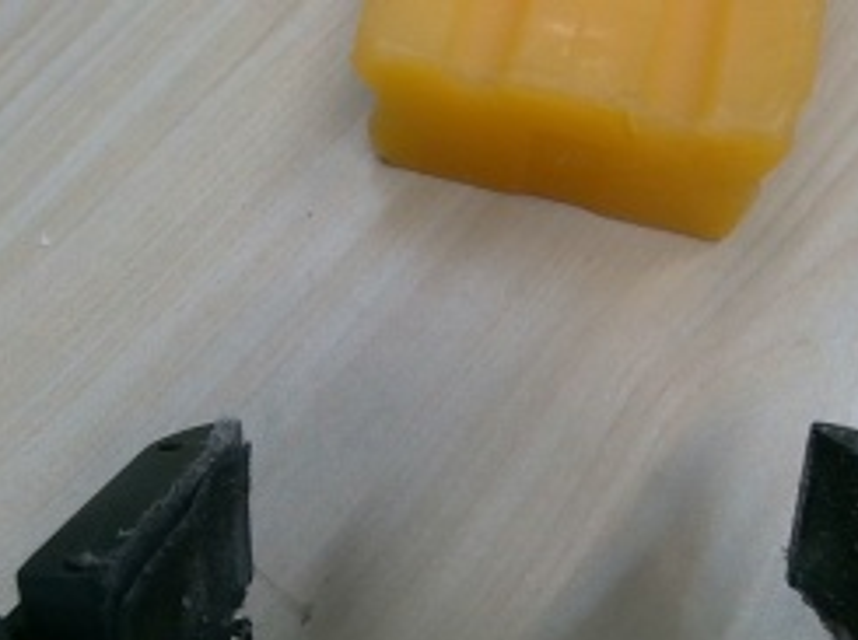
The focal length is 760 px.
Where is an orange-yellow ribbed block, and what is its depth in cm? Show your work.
Pixel: (611, 106)
Edge pixels: (372, 118), (796, 118)
Size in pixels = 796 − 372 = 424 px
Physical size ≈ 6.8 cm
Distance from the camera = focal length × physical size / size in pixels = 760 × 6.8 / 424 = 12.2 cm
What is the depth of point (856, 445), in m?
0.086
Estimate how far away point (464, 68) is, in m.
0.116
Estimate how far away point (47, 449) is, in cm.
13.2
